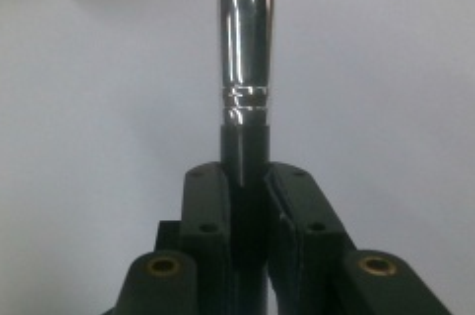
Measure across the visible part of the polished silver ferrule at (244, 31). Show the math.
Physical size ≈ 1.0 cm
Opposite edges: (221, 31), (271, 31)
Size in pixels = 271 - 221 = 50 px
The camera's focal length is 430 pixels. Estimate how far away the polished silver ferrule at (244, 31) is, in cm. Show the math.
Distance from the camera = focal length · physical size / size in pixels = 430 · 1.0 / 50 = 8.6 cm
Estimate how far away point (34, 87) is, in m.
0.236
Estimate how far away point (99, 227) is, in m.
0.191
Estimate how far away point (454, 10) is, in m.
0.235
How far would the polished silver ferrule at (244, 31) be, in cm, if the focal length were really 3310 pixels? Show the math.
Distance from the camera = focal length · physical size / size in pixels = 3310 · 1.0 / 50 = 66.2 cm
